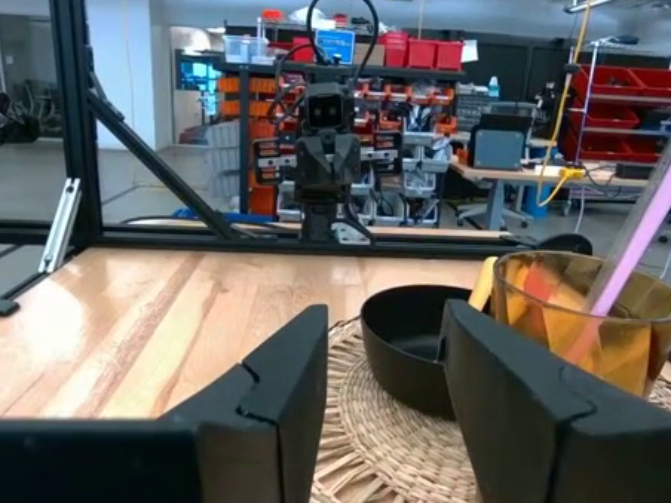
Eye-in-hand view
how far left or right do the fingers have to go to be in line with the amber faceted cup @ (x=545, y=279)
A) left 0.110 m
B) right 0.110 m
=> B) right 0.110 m
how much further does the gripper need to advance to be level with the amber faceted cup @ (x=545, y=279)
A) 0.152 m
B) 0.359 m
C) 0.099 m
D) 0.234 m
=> A) 0.152 m
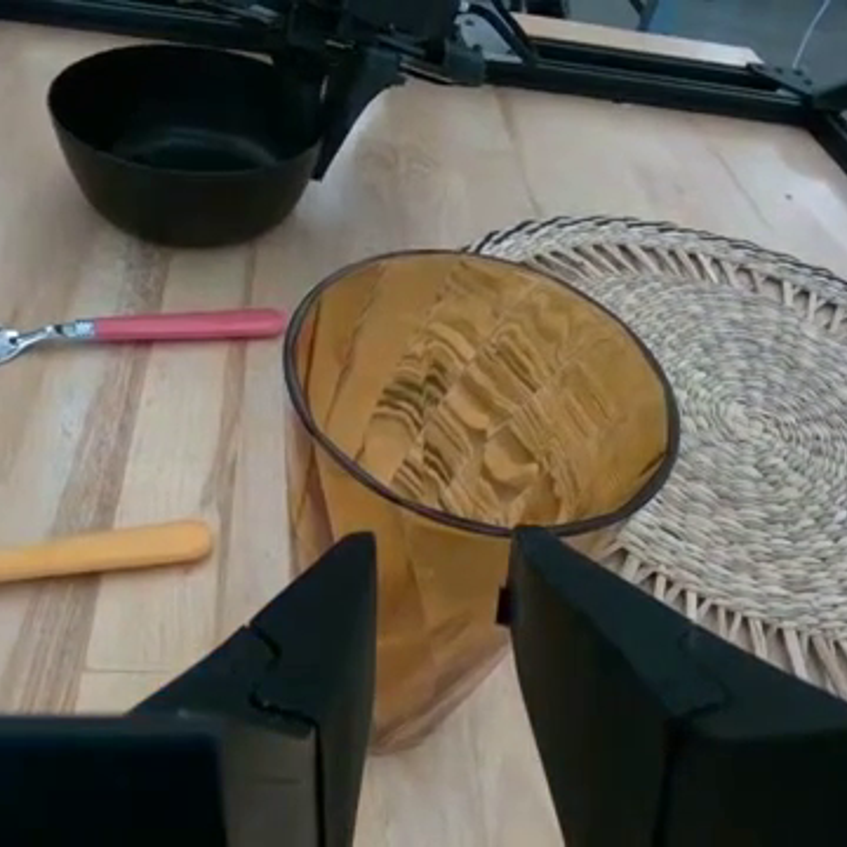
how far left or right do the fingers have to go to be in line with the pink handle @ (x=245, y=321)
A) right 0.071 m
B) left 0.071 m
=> B) left 0.071 m
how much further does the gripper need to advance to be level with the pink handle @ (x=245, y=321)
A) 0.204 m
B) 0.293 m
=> B) 0.293 m
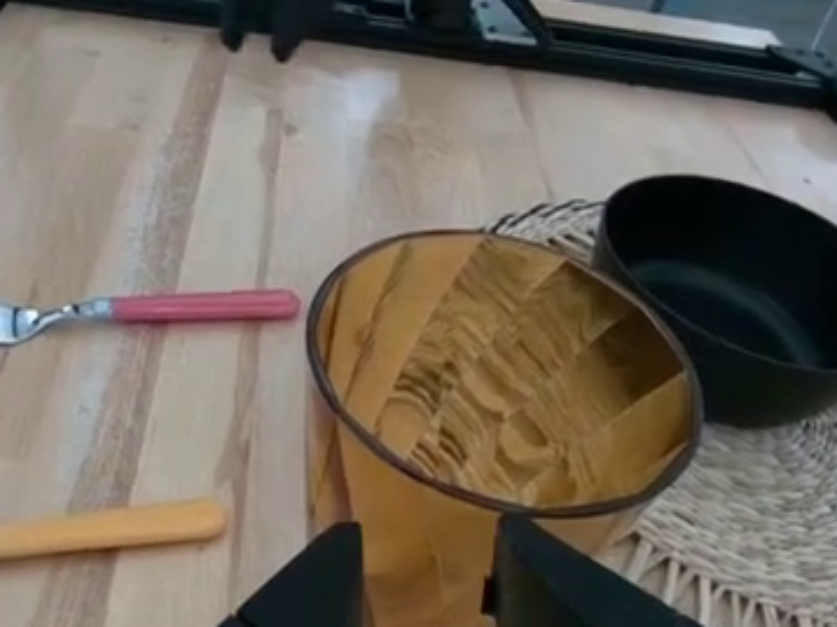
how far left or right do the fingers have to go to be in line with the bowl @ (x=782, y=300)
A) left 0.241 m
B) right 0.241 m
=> B) right 0.241 m
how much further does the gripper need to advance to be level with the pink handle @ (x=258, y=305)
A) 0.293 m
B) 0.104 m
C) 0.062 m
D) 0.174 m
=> A) 0.293 m
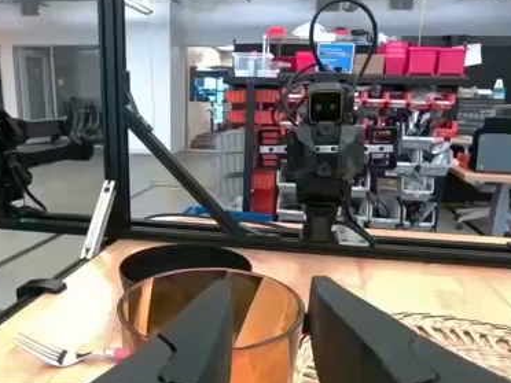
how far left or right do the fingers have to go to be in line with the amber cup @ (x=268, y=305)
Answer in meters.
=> right 0.014 m
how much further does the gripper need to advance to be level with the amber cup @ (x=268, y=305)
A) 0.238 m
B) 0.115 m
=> B) 0.115 m
